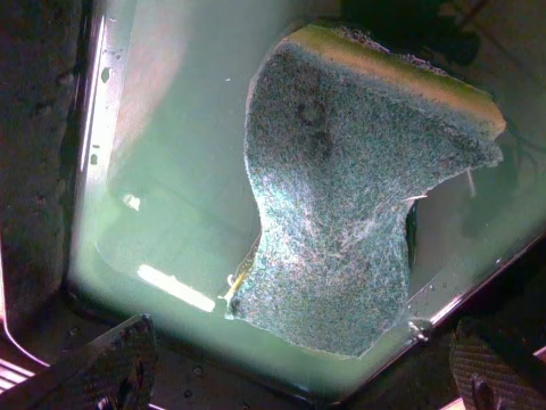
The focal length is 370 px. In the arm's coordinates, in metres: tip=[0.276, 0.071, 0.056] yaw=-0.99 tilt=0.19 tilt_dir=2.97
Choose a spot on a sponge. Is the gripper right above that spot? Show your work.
Sponge: pixel (342, 216)
Spot straight below the gripper: (313, 258)
Error right in the image ~ 0.009 m
Error up in the image ~ 0.018 m
Image right, in the arm's axes = (cos(yaw), sin(yaw)) = (cos(-0.99), sin(-0.99)) = (0.549, -0.836)
Image up, in the arm's axes = (-sin(yaw), cos(yaw)) = (0.836, 0.549)
Move = error right * image right + error up * image up = 0.009 * (0.549, -0.836) + 0.018 * (0.836, 0.549) = (0.020, 0.002) m
Goal = tip + move = (0.276, 0.071) + (0.020, 0.002) = (0.296, 0.073) m
Distance to move = sqrt(0.020**2 + 0.002**2) = 0.02010 m
Lined up (within 0.02 m)? 0.02010 >= 0.02, so no
